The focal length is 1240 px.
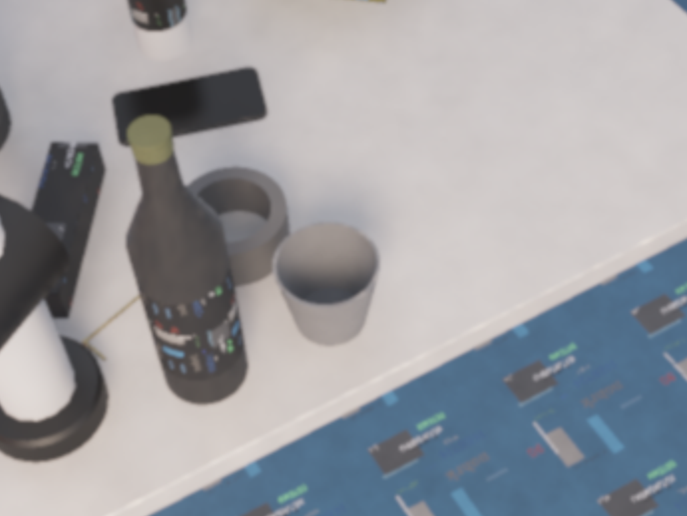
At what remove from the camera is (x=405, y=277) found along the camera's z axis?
1136 millimetres

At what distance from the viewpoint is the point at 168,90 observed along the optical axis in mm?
1285

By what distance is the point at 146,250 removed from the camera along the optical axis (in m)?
0.908

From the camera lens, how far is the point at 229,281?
0.971 m

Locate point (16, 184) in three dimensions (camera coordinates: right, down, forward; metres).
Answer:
(-0.327, -0.074, 1.227)

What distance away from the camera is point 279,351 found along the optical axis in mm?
1092

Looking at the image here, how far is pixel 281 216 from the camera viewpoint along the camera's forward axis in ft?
3.688

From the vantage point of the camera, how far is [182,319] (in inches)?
37.71

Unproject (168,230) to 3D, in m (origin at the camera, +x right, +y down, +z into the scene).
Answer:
(-0.127, -0.020, 0.895)

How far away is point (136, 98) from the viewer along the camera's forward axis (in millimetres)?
1281

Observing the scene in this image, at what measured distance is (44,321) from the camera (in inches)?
37.52

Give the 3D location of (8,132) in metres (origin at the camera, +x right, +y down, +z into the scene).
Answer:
(-0.344, -0.129, 1.262)
